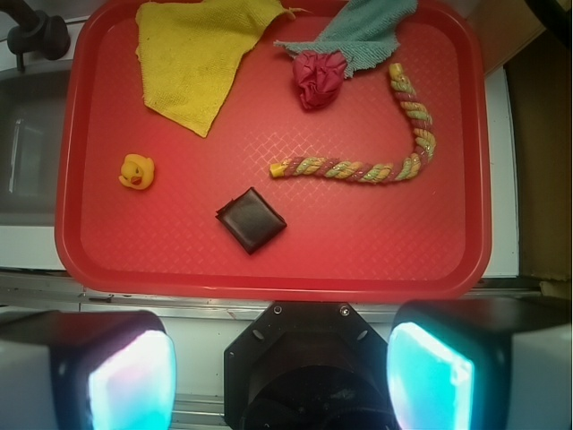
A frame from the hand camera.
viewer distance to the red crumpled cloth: 259 millimeters
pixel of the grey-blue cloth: (368, 31)
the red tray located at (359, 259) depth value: 279 millimeters
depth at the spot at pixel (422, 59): 292 millimeters
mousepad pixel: not visible
